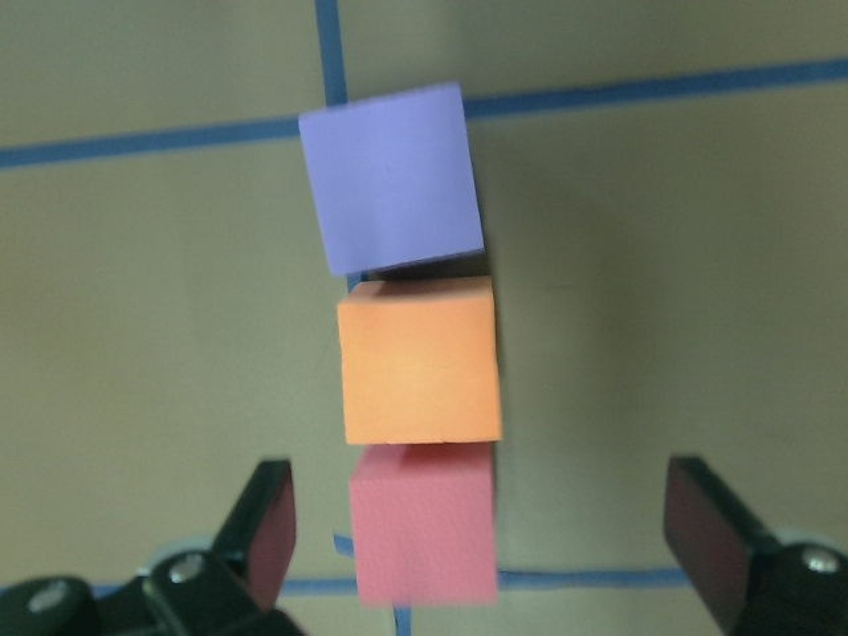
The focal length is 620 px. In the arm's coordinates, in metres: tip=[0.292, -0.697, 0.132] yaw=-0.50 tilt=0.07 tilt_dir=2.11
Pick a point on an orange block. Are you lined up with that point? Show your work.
Orange block: pixel (419, 363)
Where the gripper would land: (482, 381)
Offset right in the image ≈ -0.024 m
Offset up in the image ≈ 0.007 m
Image right, in the arm's axes = (cos(yaw), sin(yaw)) = (cos(-0.50), sin(-0.50)) = (0.878, -0.479)
Image up, in the arm's axes = (-sin(yaw), cos(yaw)) = (0.479, 0.878)
Move = offset right × image right + offset up × image up = -0.024 × (0.878, -0.479) + 0.007 × (0.479, 0.878) = (-0.018, 0.018) m
Goal = tip + move = (0.292, -0.697) + (-0.018, 0.018) = (0.274, -0.679) m
Distance to move = √((-0.018)² + 0.018²) = 0.025 m
Lined up (within 0.02 m)? 0.025 ≥ 0.02, so no
